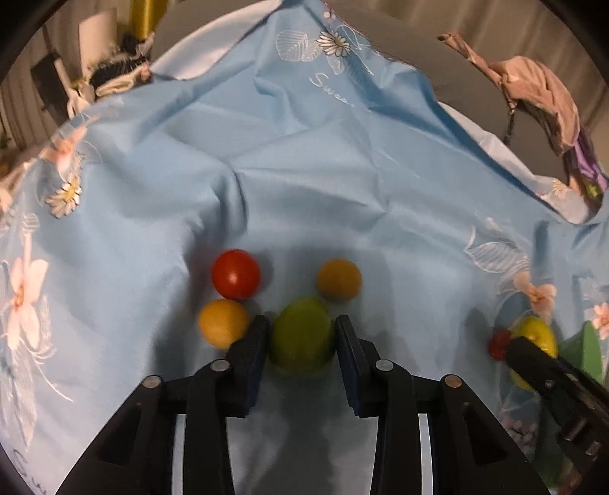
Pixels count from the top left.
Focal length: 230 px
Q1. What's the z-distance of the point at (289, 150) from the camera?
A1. 16.9cm

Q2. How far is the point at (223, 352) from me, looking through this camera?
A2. 11.1cm

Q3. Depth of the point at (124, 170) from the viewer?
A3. 13.8cm

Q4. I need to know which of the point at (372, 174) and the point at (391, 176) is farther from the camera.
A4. the point at (391, 176)

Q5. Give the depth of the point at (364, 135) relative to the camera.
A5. 23.5cm

